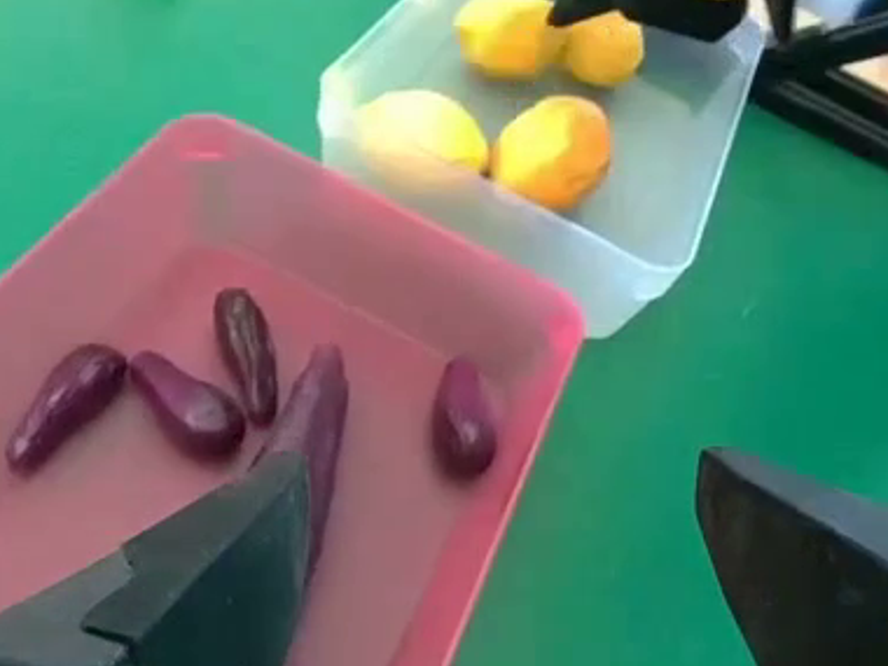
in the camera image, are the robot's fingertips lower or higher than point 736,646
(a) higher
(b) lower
a
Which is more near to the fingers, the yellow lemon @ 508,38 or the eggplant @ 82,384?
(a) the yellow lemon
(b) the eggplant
b
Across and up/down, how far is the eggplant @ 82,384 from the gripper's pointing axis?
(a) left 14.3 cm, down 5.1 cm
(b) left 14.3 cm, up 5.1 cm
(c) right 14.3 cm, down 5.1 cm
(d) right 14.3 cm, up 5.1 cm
a
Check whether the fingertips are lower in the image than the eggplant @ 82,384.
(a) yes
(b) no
a
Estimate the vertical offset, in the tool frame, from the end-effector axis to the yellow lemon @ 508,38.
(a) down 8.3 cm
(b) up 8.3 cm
b
